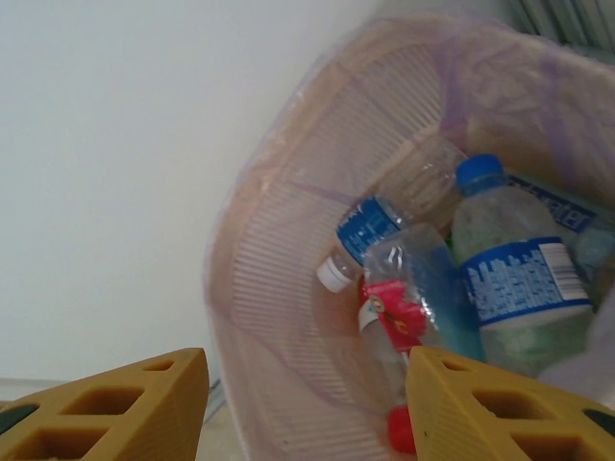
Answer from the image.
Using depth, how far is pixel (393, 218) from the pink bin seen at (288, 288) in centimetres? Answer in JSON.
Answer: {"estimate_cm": 11.4}
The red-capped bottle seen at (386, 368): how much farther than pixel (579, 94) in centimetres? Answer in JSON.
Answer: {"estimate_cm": 17.3}
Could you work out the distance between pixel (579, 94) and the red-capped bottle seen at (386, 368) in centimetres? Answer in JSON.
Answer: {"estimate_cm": 24.4}
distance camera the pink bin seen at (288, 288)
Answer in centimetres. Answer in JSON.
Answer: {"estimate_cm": 34.5}
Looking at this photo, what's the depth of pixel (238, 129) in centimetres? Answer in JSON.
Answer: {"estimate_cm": 49.3}
